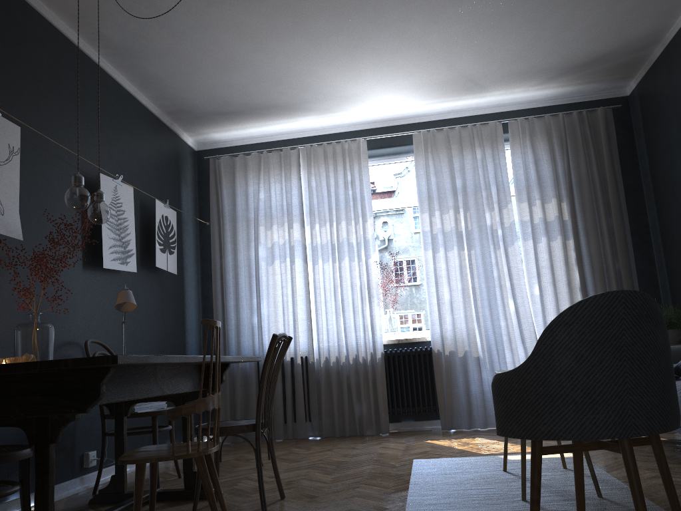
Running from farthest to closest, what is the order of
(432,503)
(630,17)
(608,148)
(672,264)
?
(608,148) → (672,264) → (630,17) → (432,503)

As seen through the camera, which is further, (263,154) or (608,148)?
(263,154)

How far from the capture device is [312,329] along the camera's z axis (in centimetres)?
547

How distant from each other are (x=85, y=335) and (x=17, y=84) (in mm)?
1576

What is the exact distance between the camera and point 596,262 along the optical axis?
5183 mm

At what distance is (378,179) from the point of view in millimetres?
6038

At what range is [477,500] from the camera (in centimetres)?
262

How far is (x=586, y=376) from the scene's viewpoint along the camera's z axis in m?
1.85

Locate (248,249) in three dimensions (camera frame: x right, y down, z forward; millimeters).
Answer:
(-894, -153, 5726)

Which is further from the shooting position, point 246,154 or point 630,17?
point 246,154

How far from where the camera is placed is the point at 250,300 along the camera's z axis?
5.64 metres

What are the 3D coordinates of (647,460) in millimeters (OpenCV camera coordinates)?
(1688, 1076, 3243)

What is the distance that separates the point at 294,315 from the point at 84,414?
7.17 feet

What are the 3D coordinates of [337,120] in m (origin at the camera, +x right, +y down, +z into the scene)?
(-0.03, -1.42, 5.78)

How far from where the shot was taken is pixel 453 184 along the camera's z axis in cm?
548

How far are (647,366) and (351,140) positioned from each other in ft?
13.9

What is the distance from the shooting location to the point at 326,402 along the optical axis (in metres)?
5.38

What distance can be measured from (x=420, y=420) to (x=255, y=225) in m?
2.41

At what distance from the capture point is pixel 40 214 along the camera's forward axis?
3.52 metres

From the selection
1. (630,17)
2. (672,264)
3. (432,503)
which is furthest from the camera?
(672,264)

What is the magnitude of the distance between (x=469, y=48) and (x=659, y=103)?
1.71m

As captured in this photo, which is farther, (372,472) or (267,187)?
(267,187)

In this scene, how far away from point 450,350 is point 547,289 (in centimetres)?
101
